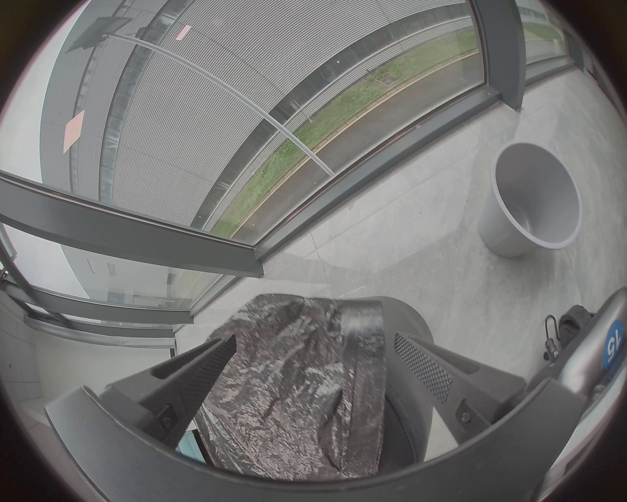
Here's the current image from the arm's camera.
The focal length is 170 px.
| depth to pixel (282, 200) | 71 cm |
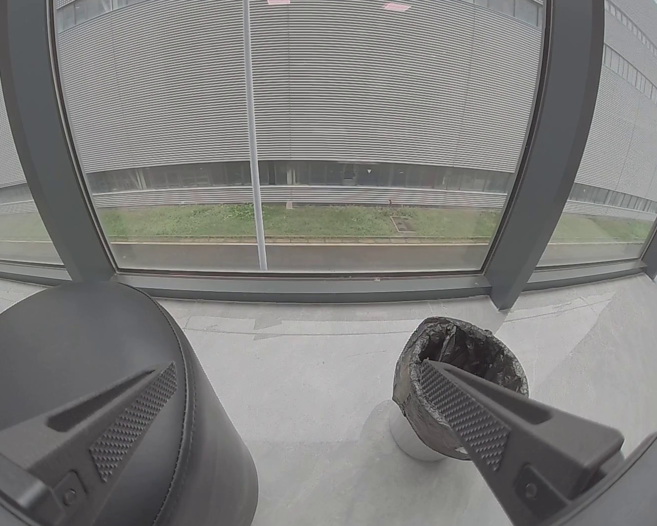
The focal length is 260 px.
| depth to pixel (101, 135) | 53 cm |
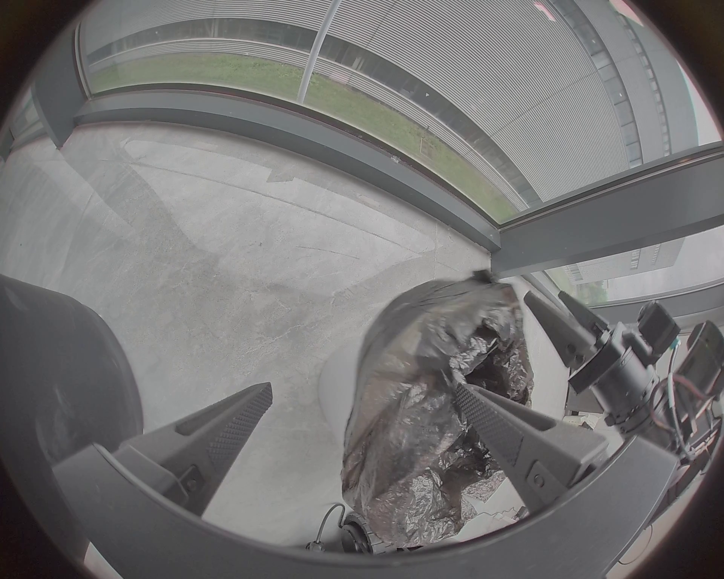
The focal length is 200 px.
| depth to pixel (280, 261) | 31 cm |
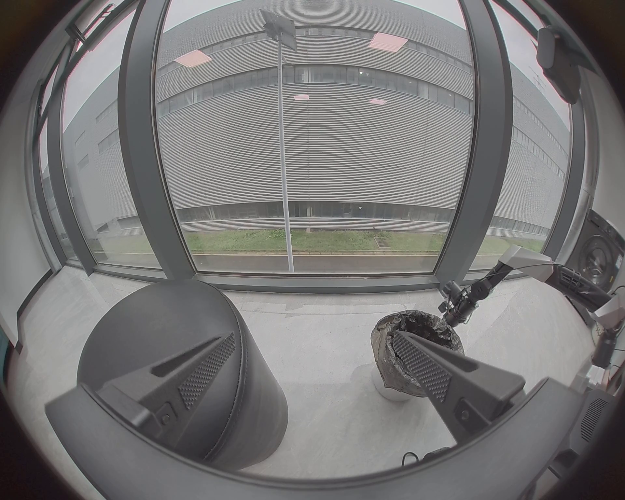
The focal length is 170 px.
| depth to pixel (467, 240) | 61 cm |
